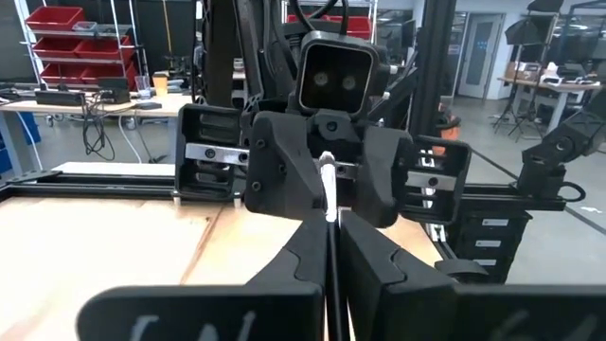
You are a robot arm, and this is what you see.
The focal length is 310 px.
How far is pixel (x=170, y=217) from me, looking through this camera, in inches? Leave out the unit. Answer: 19.7
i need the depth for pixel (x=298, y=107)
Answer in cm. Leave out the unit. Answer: 21.0
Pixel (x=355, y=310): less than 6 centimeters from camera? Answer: no
